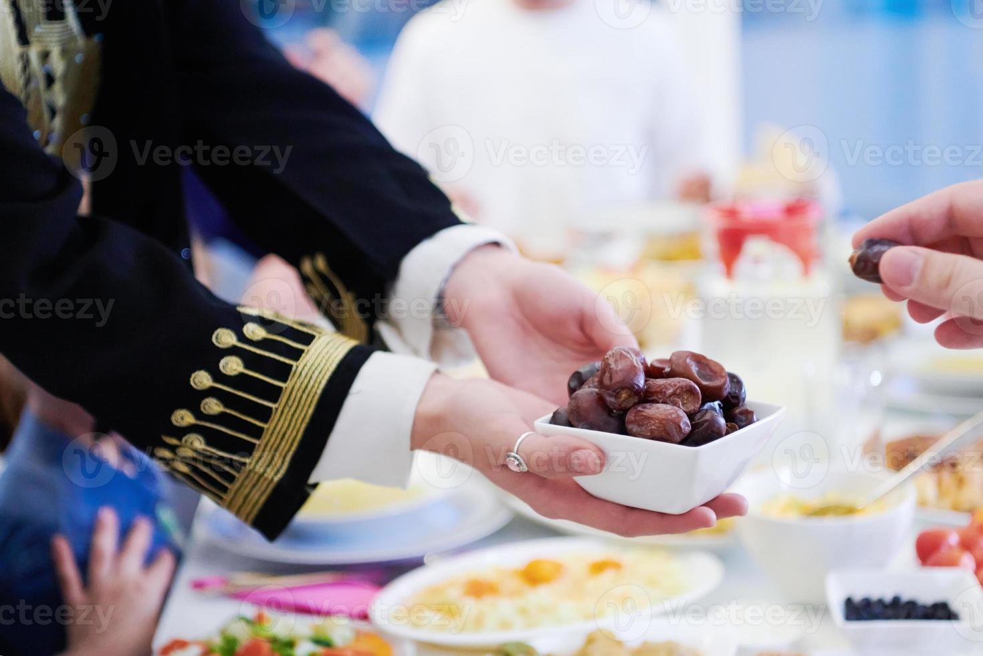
The camera is separated from the white plate at (522, 555) by 112 cm.
Seen from the camera, the pink napkin lies at a depth of 106 cm.
Of the two, the blurred food dish at (539, 591) and the white square bowl at (669, 464), the one nearest the camera is the white square bowl.
The real-world distance between pixel (810, 478) and the blurred food dish at (539, 591) is approximately 23 cm.
